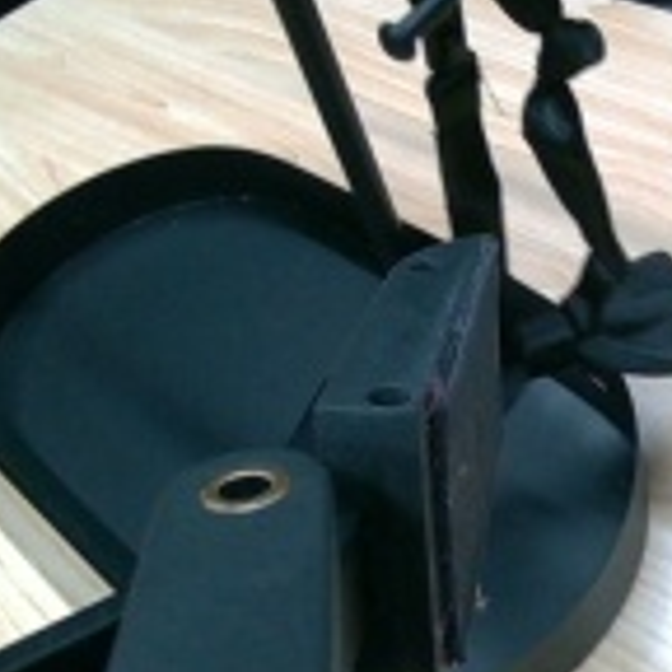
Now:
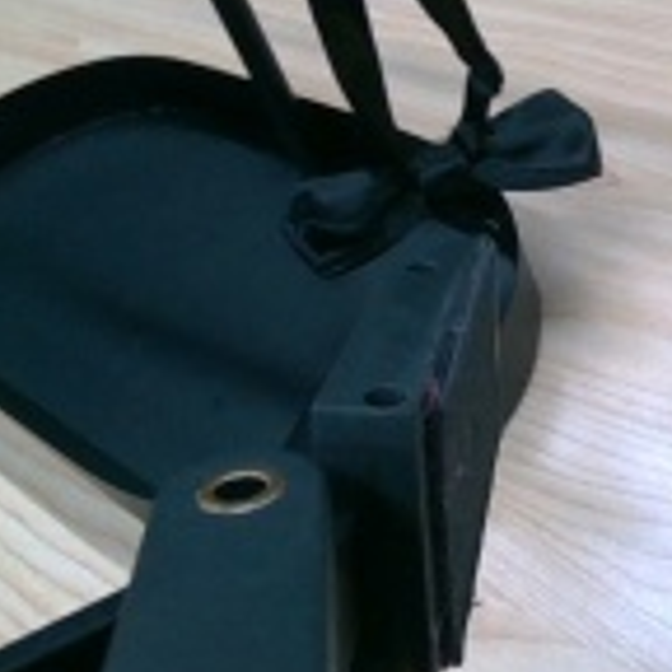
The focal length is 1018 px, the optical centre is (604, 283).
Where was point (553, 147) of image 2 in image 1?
[666, 329]
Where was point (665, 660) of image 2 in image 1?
out of view
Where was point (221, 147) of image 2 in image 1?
[312, 250]
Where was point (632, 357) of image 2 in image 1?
out of view
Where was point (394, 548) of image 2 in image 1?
on the gripper
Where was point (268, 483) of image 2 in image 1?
on the gripper
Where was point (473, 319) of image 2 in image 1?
on the gripper
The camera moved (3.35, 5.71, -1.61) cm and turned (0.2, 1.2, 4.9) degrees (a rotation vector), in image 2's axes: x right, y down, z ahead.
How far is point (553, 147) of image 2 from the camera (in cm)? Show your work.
In image 1: (666, 329)
Lens distortion: small
With the camera's turn undone = (666, 329) rotated by (-0.2, -1.2, -4.9) degrees = (649, 328)
Shift in y = 328 - 147 = 181 px
Pixels from centre = 328 - 283 = 45 px
Depth = (focal length × move down - pixels from centre × move ahead) / shift = (1018 × 5.71 - 45 × (-1.61)) / 181 = (5812.78 - (-72.45)) / 181 = 5885.23 / 181 = 32.5 cm
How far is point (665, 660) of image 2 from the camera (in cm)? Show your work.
In image 1: out of view, so can't triangulate
Estimated depth ≈ 25.3 cm
